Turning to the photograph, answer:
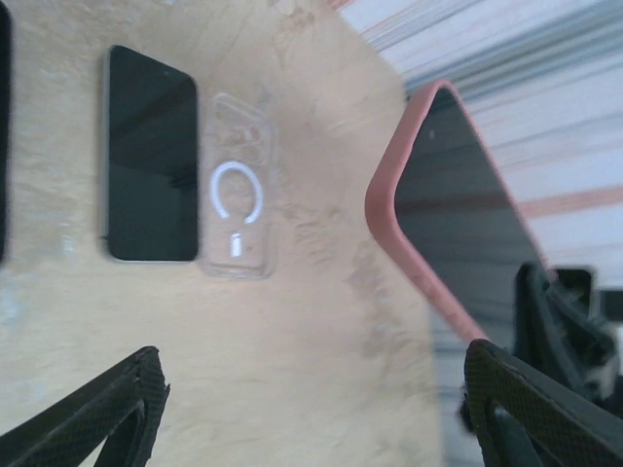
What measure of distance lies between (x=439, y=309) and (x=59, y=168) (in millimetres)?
221

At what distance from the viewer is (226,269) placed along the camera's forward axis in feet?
1.006

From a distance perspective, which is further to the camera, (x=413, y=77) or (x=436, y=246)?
(x=413, y=77)

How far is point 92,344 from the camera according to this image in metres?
0.220

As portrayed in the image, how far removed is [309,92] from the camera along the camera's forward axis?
446 mm

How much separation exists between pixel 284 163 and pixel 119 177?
0.179 meters

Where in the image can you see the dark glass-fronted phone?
(467, 204)

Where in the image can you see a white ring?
(238, 186)

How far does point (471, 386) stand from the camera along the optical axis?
86 mm

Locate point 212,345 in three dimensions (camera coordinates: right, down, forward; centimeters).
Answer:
(-7.2, 8.7, 28.5)

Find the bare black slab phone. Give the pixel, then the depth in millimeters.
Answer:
[151, 157], 262 millimeters

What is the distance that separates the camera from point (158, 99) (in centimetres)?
27.2

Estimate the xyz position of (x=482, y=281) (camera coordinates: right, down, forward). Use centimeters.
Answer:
(7.1, 2.1, 15.4)

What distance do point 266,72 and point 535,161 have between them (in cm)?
47.6

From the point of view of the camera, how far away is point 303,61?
1.466ft

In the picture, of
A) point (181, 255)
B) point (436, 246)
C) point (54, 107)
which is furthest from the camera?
point (181, 255)

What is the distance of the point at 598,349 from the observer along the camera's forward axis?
0.635 ft

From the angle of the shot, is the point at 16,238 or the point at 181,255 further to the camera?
the point at 181,255

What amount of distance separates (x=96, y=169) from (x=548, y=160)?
642 millimetres

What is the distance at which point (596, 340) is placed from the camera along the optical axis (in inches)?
7.61
